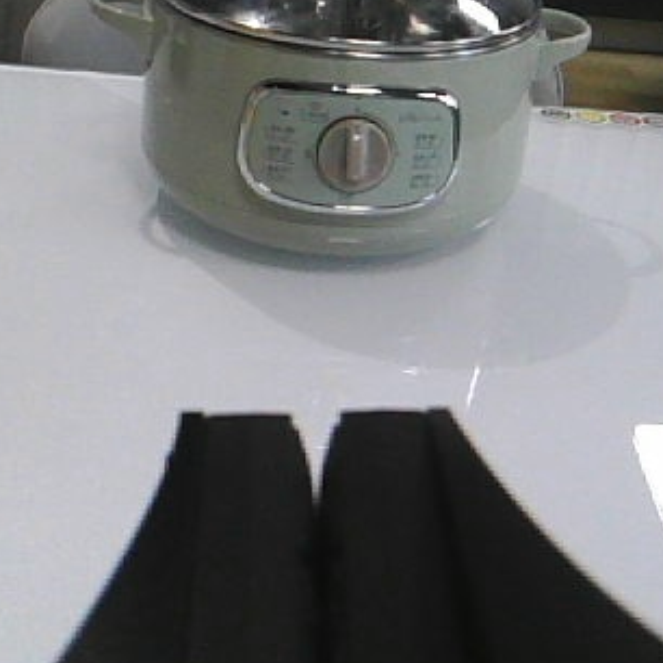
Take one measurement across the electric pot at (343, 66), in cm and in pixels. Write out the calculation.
Actual size ≈ 25.2 cm
Opposite edges: (151, 159), (541, 2)
Size in the image = √((541 − 151)² + (159 − 2)²) = 420 px
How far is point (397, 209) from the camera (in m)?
0.59
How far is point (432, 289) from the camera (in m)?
0.62
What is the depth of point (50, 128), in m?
0.78
